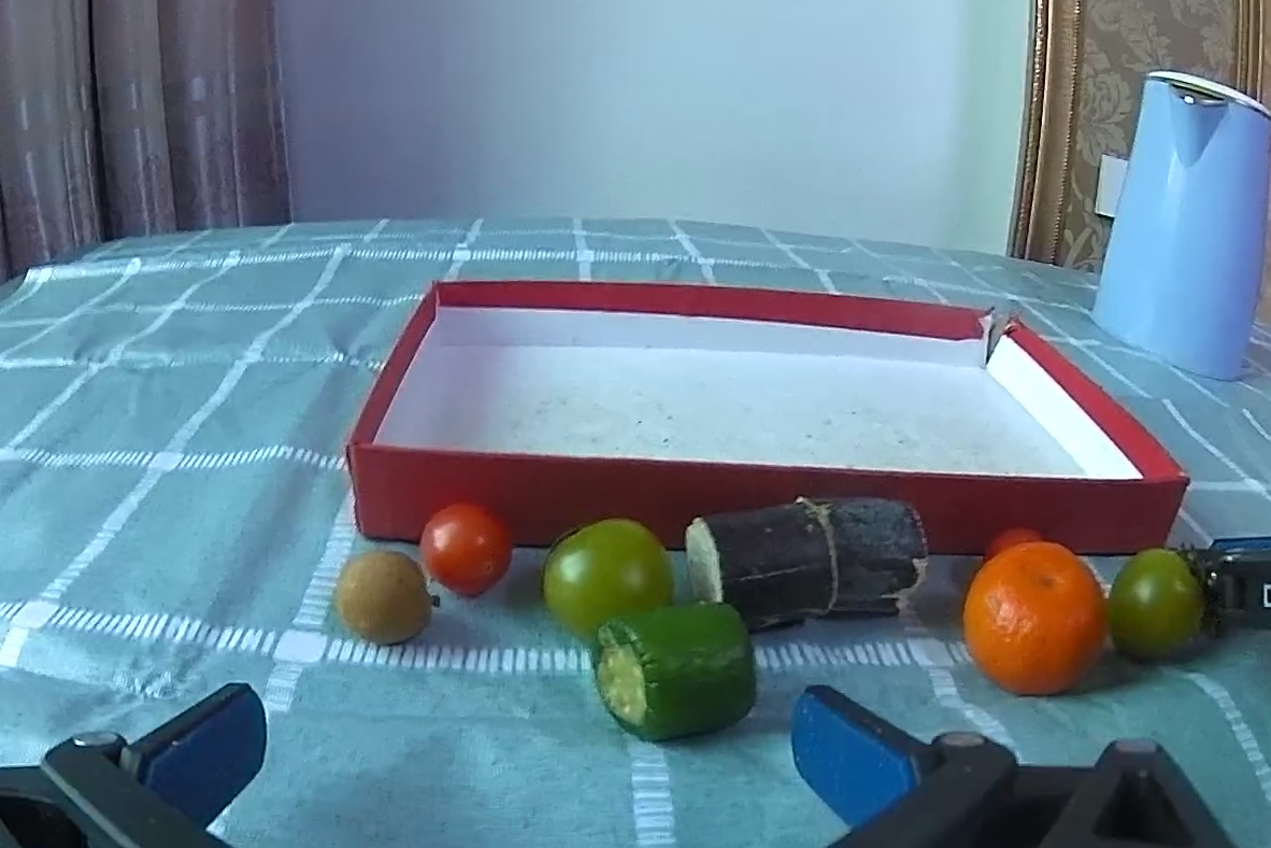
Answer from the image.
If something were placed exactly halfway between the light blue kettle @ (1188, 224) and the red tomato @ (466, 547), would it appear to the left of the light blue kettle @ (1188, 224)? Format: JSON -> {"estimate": "yes"}
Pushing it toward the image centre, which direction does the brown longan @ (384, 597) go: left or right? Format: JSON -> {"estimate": "right"}
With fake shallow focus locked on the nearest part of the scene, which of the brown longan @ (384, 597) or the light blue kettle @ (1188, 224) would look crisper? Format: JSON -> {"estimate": "the brown longan"}
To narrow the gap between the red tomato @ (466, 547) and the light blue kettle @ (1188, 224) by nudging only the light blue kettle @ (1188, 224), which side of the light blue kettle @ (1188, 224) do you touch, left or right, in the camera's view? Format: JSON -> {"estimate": "right"}
